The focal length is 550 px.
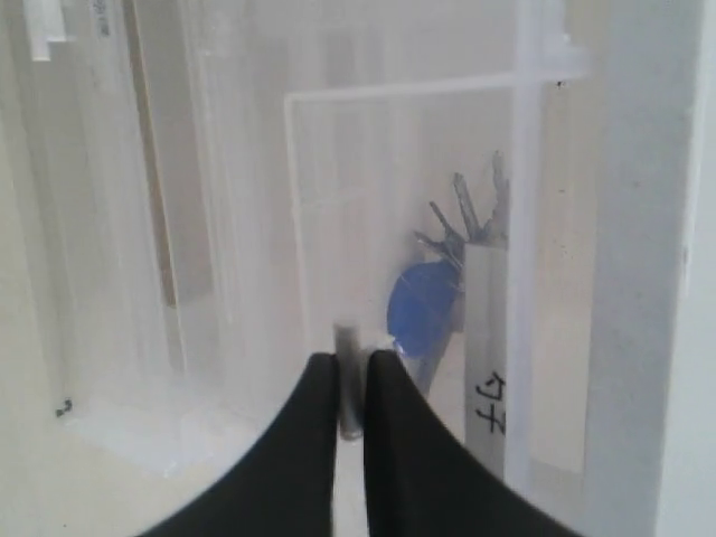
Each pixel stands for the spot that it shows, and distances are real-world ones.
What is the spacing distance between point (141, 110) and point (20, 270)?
87 millimetres

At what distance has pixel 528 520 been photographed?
0.06 m

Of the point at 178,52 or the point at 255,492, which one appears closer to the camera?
the point at 255,492

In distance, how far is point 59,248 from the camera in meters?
0.24

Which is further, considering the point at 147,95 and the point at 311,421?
the point at 147,95

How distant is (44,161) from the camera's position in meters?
0.23

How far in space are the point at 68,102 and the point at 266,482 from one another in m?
0.22

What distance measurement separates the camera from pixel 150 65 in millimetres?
254

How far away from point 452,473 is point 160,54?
9.29 inches

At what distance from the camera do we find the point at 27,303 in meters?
0.23

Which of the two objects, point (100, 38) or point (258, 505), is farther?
point (100, 38)

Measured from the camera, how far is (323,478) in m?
0.07

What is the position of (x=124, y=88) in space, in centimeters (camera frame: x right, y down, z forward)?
(-10.5, -7.1, 25.1)

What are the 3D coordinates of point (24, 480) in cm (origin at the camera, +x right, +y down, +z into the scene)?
(-13.9, 9.9, 23.3)

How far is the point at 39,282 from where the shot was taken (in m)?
0.23

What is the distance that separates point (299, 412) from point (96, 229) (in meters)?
0.20

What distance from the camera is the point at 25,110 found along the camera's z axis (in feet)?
0.72

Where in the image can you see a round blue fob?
(422, 307)
